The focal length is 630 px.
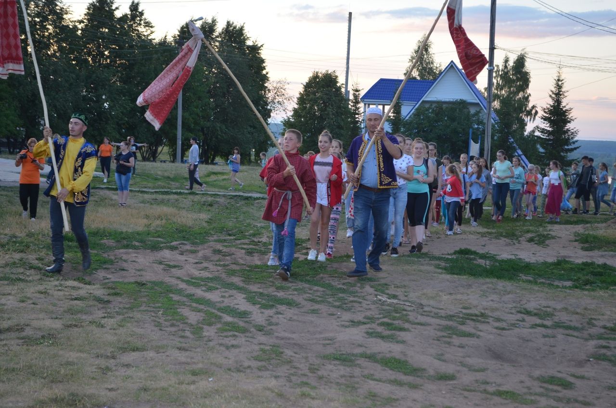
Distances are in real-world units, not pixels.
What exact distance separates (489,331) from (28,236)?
25.5ft

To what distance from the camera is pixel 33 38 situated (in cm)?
4403

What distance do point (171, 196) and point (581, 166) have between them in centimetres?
1477

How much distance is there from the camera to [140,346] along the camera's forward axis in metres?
5.09

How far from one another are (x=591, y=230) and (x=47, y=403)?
47.5 feet

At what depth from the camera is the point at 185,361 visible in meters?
4.78

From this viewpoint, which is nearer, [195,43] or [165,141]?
[195,43]

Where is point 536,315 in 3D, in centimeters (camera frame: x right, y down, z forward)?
(250, 122, 687)

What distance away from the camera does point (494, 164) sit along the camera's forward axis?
18.5 metres

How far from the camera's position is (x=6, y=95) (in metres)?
41.2

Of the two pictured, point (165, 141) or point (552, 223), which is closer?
point (552, 223)

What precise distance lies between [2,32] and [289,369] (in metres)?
7.57

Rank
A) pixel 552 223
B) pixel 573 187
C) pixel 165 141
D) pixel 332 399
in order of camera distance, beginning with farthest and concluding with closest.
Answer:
pixel 165 141 → pixel 573 187 → pixel 552 223 → pixel 332 399

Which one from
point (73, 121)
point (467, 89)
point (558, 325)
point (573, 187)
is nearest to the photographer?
point (558, 325)

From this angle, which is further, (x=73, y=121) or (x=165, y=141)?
(x=165, y=141)

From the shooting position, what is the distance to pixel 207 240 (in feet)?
39.7

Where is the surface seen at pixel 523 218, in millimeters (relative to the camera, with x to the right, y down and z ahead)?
(6675, 455, 19516)

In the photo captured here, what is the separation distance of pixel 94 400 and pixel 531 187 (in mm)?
17992

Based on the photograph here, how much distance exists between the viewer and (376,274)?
29.2ft

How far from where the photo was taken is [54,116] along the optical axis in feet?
151

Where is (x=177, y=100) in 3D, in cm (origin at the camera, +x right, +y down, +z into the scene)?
(-969, -768, 4684)

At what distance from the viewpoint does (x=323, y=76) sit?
215 feet

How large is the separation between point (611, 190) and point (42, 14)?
40.2m
